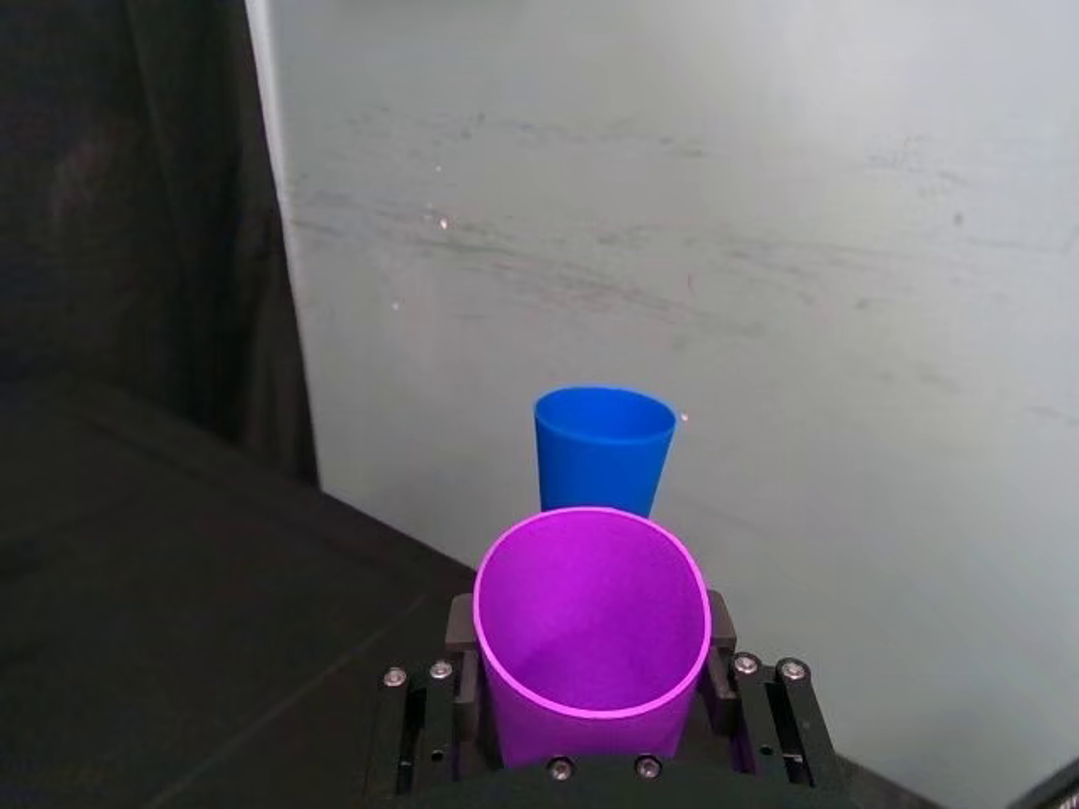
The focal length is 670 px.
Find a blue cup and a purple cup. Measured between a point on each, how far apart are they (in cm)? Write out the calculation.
Blue cup: pixel (602, 449), depth ~ 26.9 cm
Purple cup: pixel (590, 634), depth ~ 17.1 cm
Gap across the image ~ 4.3 cm
Depth gap = 26.9 - 17.1 = 9.8 cm
Distance = sqrt(gap across the image**2 + depth gap**2) = sqrt(4.3**2 + 9.8**2) = 10.7 cm
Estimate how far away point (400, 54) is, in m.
0.73
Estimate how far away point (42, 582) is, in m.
0.43
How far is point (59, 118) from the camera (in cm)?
71.2
